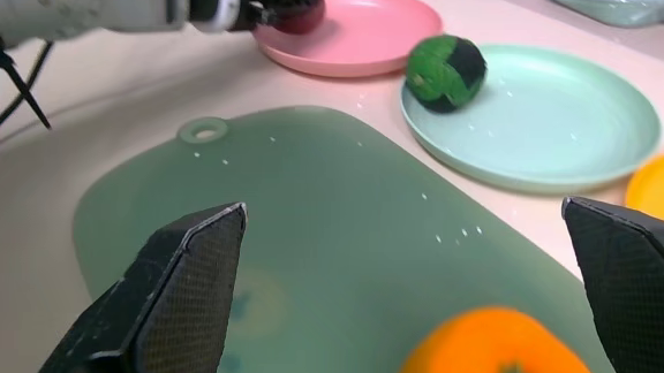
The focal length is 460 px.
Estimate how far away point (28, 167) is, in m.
0.318
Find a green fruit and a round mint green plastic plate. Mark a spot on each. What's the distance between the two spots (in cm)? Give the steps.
Green fruit: pixel (446, 67), depth ~ 34.3 cm
Round mint green plastic plate: pixel (555, 124), depth ~ 35.4 cm
Gap in the image plane ~ 9.6 cm
Depth gap = 35.4 - 34.3 = 1.1 cm
Distance = sqrt(gap in the image plane**2 + depth gap**2) = sqrt(9.6**2 + 1.1**2) = 9.7 cm
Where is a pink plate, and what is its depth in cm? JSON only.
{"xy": [370, 30], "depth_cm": 48.3}
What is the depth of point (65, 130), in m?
0.352
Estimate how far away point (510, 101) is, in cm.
38.0
